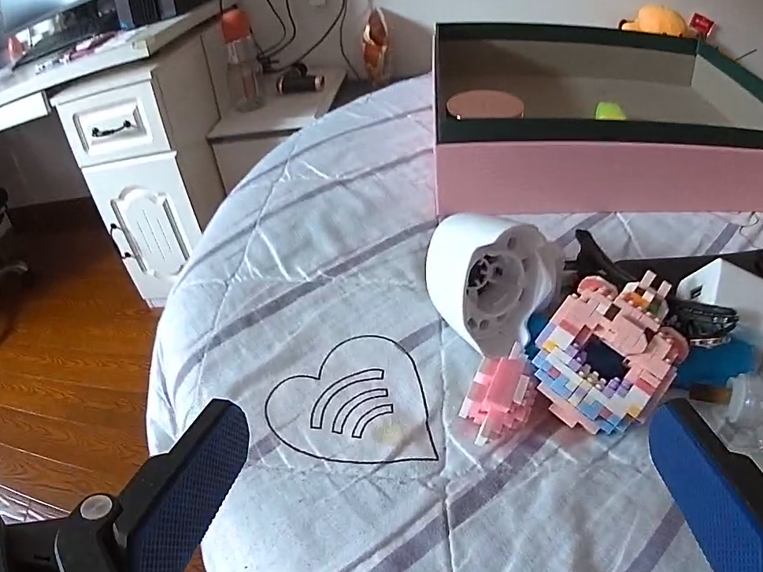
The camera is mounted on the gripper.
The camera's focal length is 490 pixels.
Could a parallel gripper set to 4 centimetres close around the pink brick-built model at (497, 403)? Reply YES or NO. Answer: YES.
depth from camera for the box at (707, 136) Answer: Estimated at 24.8 centimetres.
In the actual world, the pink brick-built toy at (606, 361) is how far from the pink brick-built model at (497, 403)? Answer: About 4.2 centimetres, straight-line.
